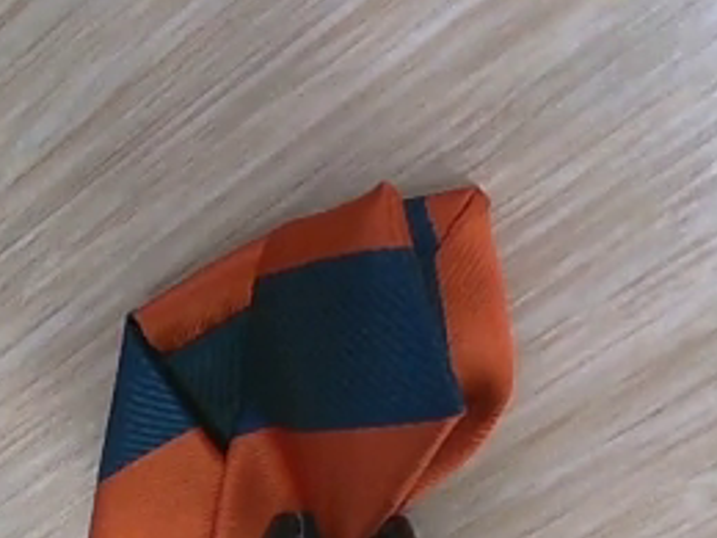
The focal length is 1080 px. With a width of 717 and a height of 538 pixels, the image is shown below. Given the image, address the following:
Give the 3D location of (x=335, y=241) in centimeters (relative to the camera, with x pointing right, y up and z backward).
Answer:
(-0.3, 0.3, -13.7)

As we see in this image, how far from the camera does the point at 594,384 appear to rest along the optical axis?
0.140 meters

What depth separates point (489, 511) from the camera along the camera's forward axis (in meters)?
0.146

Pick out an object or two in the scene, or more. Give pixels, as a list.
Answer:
- striped tie (318, 349)

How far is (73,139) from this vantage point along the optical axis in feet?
0.476

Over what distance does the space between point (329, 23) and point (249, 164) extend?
20 millimetres

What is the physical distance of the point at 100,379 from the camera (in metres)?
0.151

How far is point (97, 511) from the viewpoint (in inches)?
5.90

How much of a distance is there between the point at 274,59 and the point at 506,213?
35 millimetres

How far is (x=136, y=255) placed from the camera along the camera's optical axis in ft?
0.482

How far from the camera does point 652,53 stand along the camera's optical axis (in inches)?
5.19

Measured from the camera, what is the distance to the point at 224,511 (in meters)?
0.143

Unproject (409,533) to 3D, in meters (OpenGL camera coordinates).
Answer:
(0.006, -0.033, -0.133)
